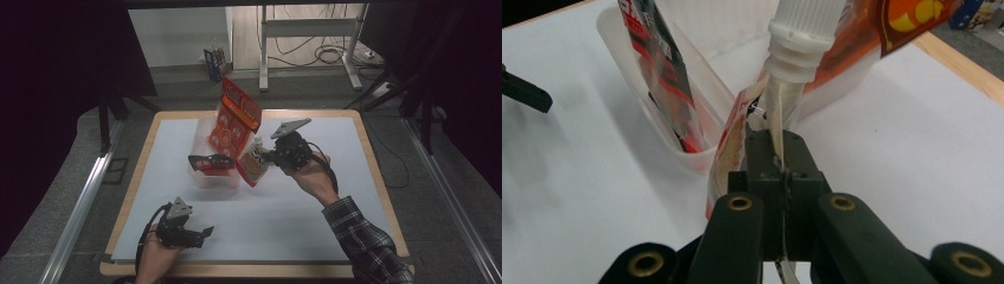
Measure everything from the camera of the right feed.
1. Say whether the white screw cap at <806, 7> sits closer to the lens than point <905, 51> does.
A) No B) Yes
B
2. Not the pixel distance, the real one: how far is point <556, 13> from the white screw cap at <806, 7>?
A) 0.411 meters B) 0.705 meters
A
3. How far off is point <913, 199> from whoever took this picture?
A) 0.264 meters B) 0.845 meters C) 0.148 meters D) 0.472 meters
A
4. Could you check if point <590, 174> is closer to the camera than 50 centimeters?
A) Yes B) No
A
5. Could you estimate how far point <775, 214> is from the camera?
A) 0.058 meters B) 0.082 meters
B
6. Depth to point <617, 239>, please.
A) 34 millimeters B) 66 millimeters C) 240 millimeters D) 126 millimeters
C
